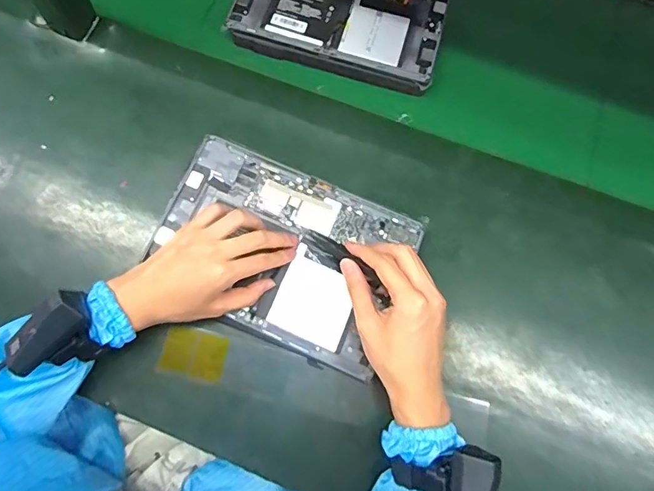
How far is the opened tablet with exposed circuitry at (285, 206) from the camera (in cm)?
47.1
